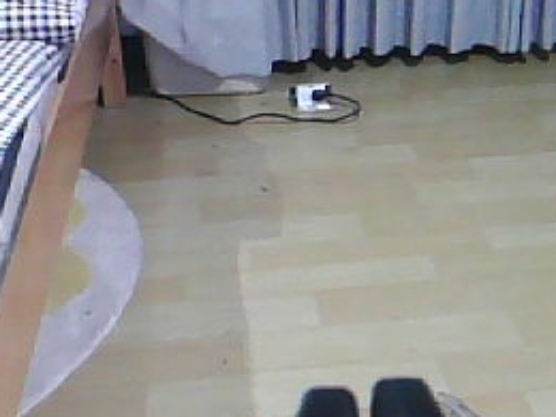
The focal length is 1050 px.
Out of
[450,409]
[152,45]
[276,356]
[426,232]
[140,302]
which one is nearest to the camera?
[450,409]

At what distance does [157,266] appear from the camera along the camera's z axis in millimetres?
2127

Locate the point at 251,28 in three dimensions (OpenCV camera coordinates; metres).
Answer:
(-0.072, -0.496, 2.927)

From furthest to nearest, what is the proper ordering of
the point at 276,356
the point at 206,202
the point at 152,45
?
the point at 152,45 → the point at 206,202 → the point at 276,356

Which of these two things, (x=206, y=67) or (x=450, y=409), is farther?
(x=206, y=67)

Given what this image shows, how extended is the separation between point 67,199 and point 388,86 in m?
1.451

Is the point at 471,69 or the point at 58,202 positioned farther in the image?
the point at 471,69

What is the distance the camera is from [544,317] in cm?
189.9

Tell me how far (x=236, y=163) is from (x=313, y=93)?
0.463m

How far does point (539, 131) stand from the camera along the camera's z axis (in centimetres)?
270.1

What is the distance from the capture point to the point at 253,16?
9.565 ft

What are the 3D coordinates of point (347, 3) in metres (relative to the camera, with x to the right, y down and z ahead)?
(0.205, -0.602, 3.086)

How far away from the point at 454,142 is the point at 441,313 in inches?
32.31

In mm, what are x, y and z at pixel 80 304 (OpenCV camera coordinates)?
(-361, 177, 1985)

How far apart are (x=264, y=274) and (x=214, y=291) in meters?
0.111

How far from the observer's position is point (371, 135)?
2.710 metres

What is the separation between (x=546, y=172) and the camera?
97.37 inches

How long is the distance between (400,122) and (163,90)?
692mm

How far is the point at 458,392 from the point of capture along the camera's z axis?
1.707m

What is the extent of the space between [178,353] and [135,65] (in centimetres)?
138.1

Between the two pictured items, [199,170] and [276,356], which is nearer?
[276,356]

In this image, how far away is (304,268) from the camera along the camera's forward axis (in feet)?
6.875

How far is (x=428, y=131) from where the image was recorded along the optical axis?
107.36 inches
